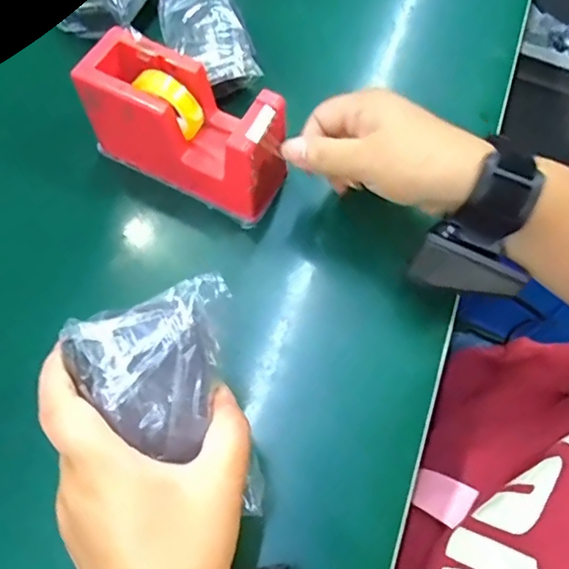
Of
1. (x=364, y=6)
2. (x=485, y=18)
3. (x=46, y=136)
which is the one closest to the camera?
(x=46, y=136)

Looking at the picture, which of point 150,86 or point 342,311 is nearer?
point 150,86

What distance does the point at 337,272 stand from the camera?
382mm

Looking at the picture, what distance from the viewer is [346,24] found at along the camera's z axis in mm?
981

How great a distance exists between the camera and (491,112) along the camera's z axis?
41.7cm

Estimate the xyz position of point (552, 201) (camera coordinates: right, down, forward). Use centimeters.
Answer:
(15.3, -4.8, 31.2)

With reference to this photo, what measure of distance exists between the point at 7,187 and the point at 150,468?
27.7 centimetres

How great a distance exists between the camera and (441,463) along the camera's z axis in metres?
0.394

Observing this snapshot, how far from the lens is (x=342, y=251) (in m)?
0.379

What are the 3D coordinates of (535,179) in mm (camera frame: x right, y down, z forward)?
(131, -55, 284)

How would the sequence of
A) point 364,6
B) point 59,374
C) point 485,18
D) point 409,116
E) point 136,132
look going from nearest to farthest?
point 59,374, point 409,116, point 136,132, point 485,18, point 364,6

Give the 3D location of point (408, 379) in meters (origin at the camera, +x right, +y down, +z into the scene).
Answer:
(0.085, 0.065, 0.373)

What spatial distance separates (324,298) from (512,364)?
0.564 feet

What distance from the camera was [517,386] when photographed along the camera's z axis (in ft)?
1.355

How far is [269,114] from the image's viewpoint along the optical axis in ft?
1.044

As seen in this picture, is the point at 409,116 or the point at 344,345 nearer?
the point at 409,116

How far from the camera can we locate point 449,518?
35.1 centimetres

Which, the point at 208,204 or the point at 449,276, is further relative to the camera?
the point at 208,204

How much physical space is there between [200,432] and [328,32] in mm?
936

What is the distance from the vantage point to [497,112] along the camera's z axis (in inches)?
16.33

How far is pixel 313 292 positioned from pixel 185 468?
0.591ft

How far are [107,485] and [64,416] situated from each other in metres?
0.034
